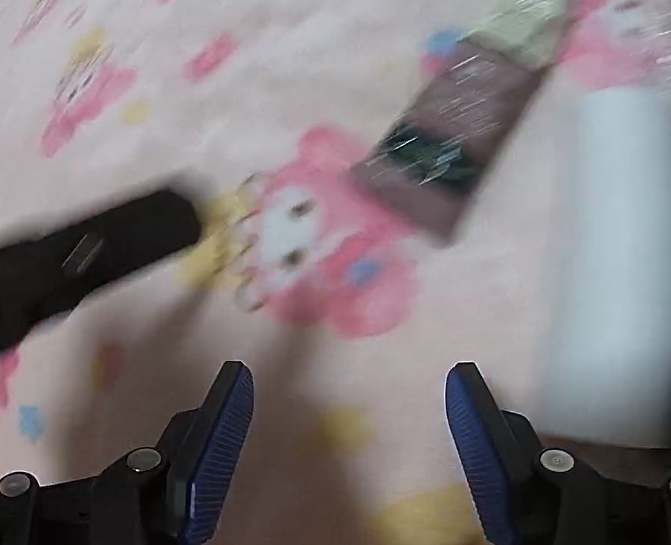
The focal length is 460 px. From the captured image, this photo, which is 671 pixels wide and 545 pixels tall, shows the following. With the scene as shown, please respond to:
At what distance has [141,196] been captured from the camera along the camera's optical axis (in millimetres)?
105

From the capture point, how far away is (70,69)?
26.7 centimetres

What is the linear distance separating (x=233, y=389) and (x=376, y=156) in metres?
0.10

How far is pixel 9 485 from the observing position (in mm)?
66

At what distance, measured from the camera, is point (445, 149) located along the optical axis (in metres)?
0.16

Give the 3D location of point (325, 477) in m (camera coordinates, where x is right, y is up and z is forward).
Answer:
(-0.004, -0.068, 0.142)

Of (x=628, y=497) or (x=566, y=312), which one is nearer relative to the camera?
(x=628, y=497)

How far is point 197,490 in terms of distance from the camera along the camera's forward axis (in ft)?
0.25

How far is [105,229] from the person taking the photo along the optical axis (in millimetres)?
92

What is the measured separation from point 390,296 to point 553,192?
0.07 m

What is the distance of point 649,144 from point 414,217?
8.4 centimetres

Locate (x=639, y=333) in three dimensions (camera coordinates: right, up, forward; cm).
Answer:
(7.8, -1.7, 9.8)

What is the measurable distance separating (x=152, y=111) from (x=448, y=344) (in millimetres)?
191

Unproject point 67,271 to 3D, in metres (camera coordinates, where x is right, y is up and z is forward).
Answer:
(-0.059, 0.000, 0.088)

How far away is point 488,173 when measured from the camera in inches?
6.07

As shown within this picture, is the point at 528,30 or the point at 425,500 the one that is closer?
the point at 425,500

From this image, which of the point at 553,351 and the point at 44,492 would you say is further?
the point at 553,351

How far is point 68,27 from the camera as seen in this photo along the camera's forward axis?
29.4 cm

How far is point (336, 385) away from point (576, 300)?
8.1cm

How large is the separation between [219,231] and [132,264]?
8.5 centimetres

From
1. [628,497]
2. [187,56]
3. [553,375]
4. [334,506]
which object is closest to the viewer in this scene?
[628,497]

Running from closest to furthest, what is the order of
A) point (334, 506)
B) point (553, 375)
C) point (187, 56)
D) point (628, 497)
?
point (628, 497) < point (553, 375) < point (334, 506) < point (187, 56)

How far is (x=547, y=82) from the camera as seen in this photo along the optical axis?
155 millimetres
